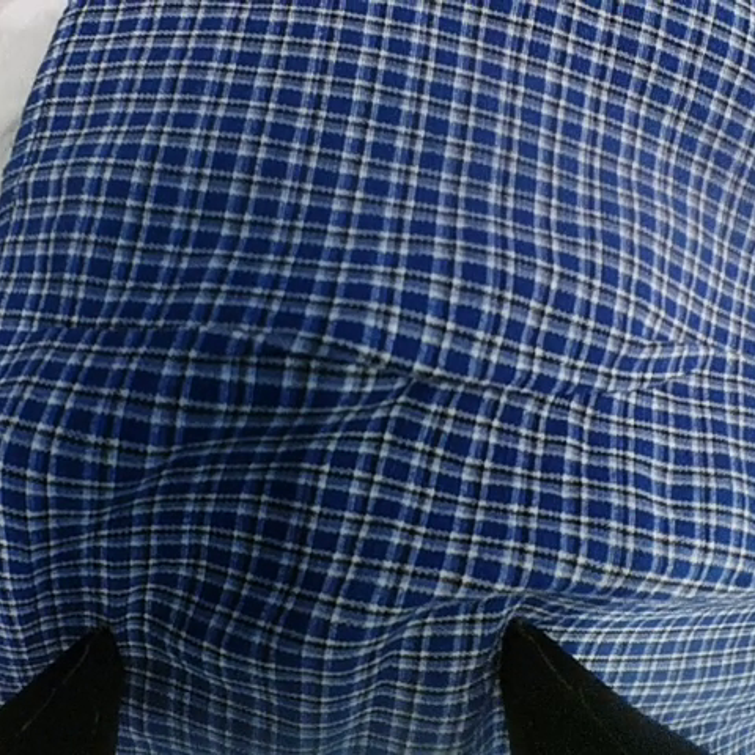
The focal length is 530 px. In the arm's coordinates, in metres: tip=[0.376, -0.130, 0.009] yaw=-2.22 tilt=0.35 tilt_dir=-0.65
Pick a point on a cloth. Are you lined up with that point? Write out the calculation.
Cloth: at (375, 345)
Going straight down, the gripper lands at: (310, 664)
Gap right in the image ≈ 0.012 m
Gap up in the image ≈ 0.060 m
Image right, in the arm's axes = (cos(yaw), sin(yaw)) = (cos(-2.22), sin(-2.22)) = (-0.605, -0.797)
Image up, in the arm's axes = (-sin(yaw), cos(yaw)) = (0.797, -0.605)
Move = gap right × image right + gap up × image up = 0.012 × (-0.605, -0.797) + 0.060 × (0.797, -0.605) = (0.041, -0.046) m
Target = tip + move = (0.376, -0.130) + (0.041, -0.046) = (0.417, -0.176) m
Distance to move = √(0.041² + (-0.046)²) = 0.062 m
Lined up (within 0.02 m)? 0.062 ≥ 0.02, so no
